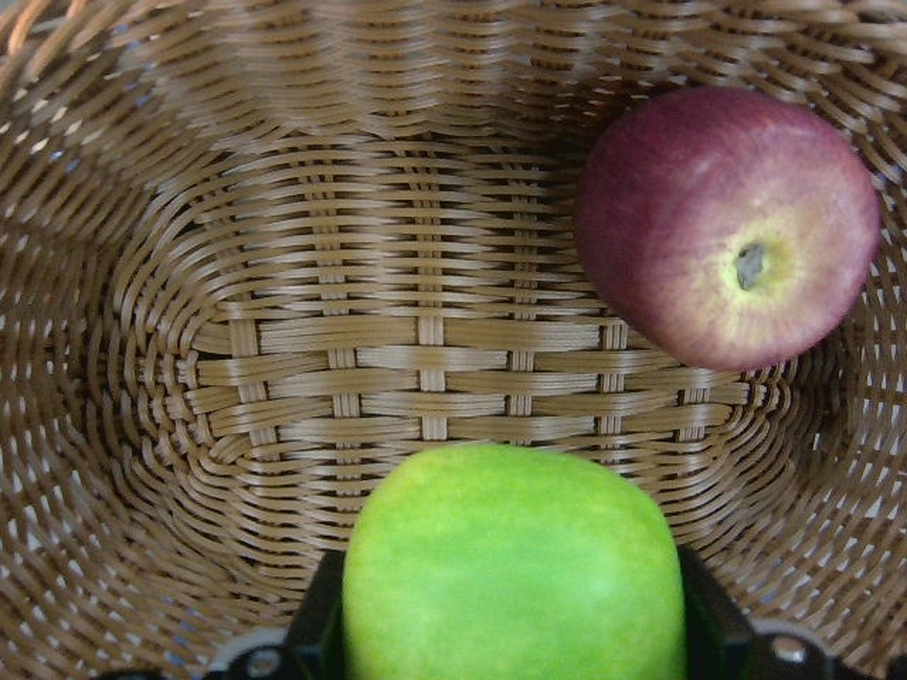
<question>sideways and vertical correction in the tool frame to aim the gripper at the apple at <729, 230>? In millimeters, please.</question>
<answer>55 mm to the right and 84 mm up</answer>
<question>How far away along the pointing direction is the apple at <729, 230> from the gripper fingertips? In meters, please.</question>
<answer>roughly 0.012 m</answer>
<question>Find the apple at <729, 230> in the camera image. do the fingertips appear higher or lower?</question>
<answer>lower</answer>
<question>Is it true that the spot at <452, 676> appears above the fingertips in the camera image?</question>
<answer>no</answer>
